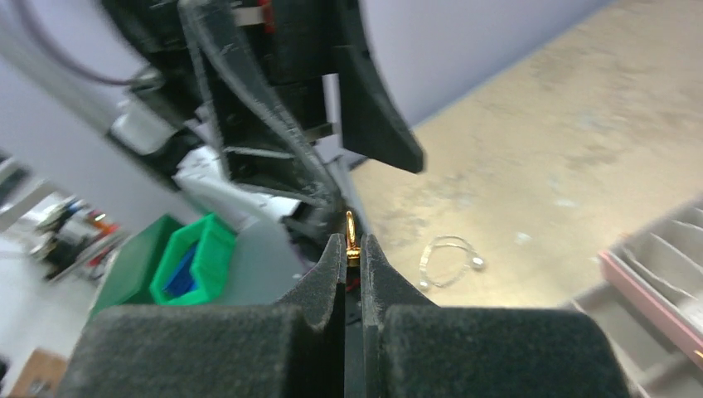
5 centimetres: is pixel (x=368, y=292) farther than that from the camera? Answer yes or no.
yes
50 centimetres: is pixel (x=616, y=337) farther than that from the camera? Answer yes or no.
no
100 centimetres: is pixel (x=186, y=262) farther than that from the camera? Answer yes or no.
no
300 centimetres: is pixel (x=94, y=220) farther than that from the camera? Answer yes or no.
no
10 centimetres: is pixel (x=625, y=362) farther than that from the camera? Answer yes or no.
yes
20 centimetres: is pixel (x=644, y=246) farther than that from the camera? Answer yes or no.
yes
